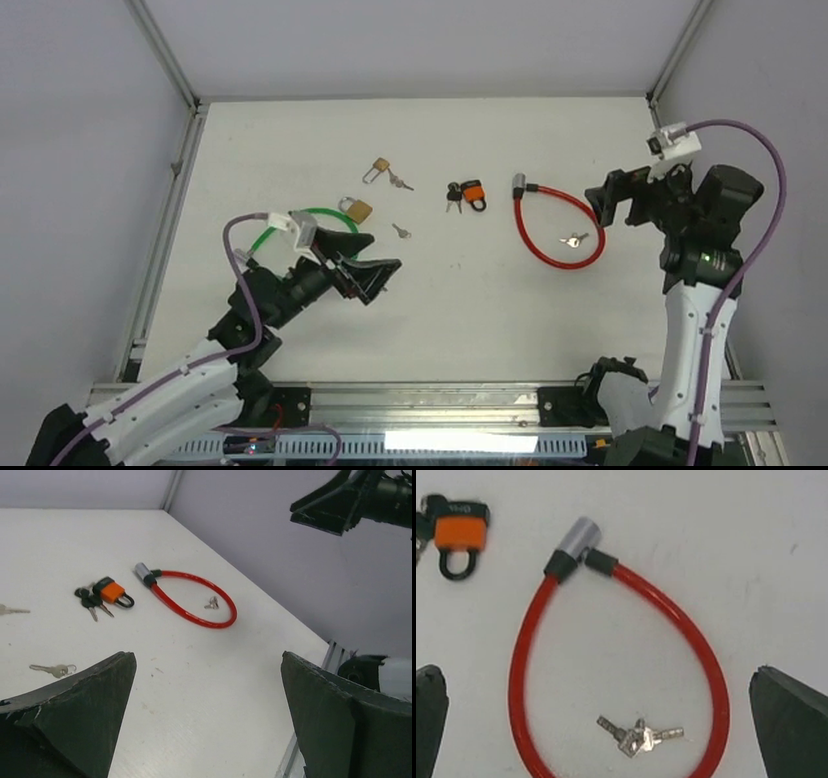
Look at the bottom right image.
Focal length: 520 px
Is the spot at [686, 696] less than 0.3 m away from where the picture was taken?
no
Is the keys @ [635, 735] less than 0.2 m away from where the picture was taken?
no
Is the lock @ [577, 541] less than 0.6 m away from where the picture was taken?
yes
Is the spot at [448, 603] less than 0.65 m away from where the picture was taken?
yes
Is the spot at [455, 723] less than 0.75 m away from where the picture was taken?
yes
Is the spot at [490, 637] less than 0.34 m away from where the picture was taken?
no
